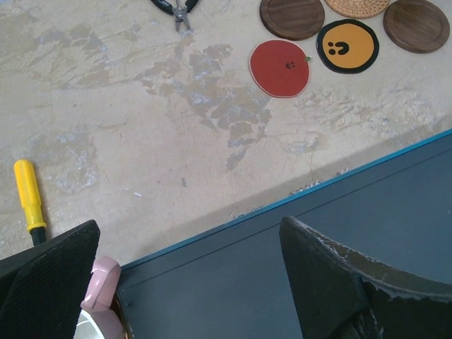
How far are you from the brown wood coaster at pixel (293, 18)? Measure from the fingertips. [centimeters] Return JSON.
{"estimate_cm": 37.6}
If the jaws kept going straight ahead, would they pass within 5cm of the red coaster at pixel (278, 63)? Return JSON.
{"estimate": false}
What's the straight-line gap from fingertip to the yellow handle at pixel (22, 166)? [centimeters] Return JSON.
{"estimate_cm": 26.9}
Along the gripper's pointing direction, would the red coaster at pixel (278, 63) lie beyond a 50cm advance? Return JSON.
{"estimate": false}
